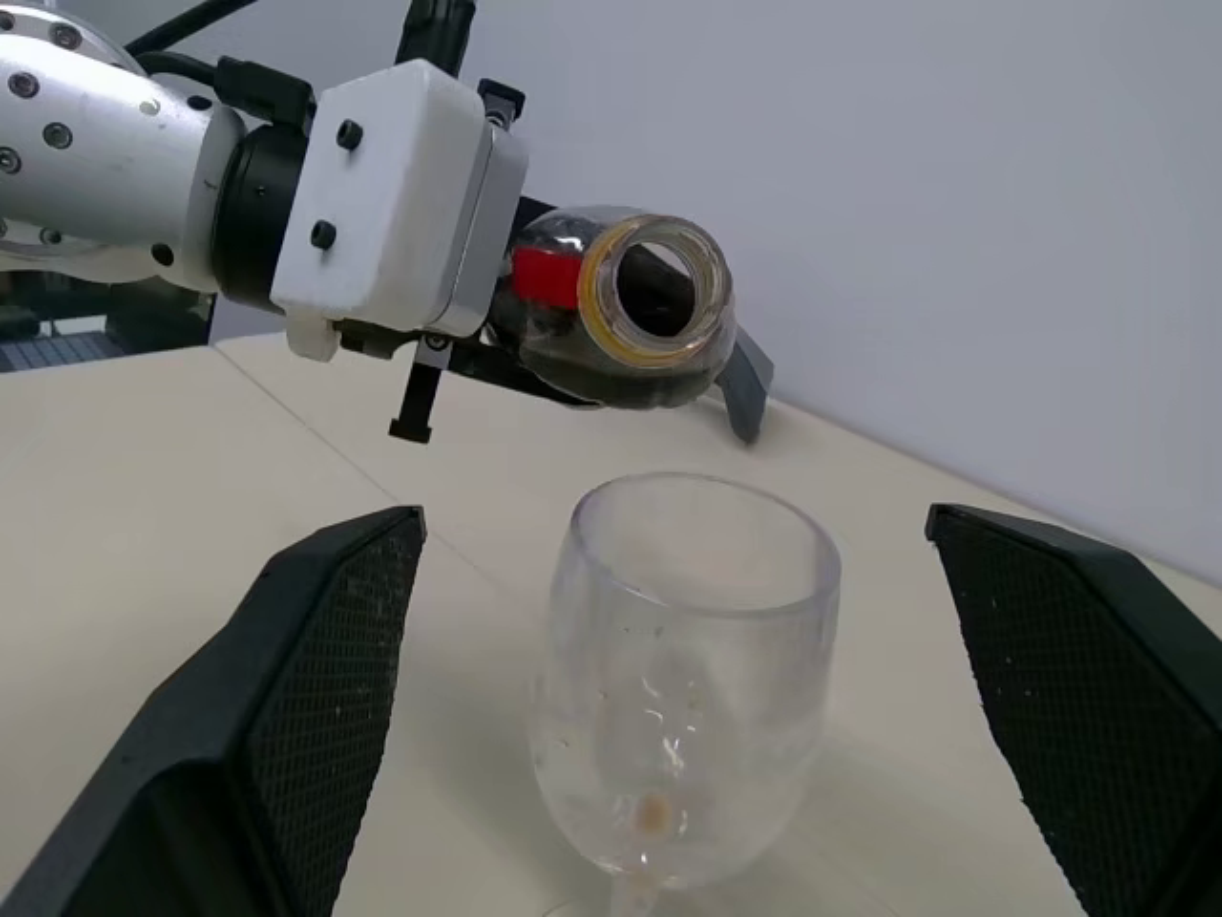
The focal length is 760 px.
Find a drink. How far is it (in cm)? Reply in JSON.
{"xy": [615, 373], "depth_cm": 16.5}
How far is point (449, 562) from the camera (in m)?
0.425
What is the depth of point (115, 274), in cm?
19.3
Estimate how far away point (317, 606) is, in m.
0.069
